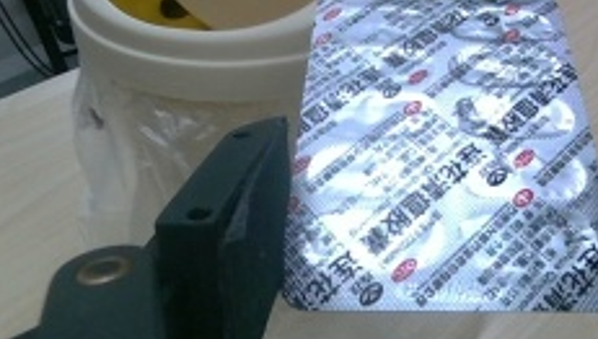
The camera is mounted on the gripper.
[request] From where this photo was taken, how far away is pixel (345, 203), in centimetres?
[reply] 9.6
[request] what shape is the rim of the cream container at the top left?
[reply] Round, like a ring
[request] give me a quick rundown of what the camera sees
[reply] A silver foil pack printed with Chinese characters and small red logos is on the right, next to a dark gripper part coming in from the bottom. Behind them is a cream bin with a clear plastic liner, on a light wood-look surface. Some dark cables show in the top left corner.
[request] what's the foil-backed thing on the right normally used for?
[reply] It holds individual doses of medicine, such as capsules, sealed until they're pushed out.
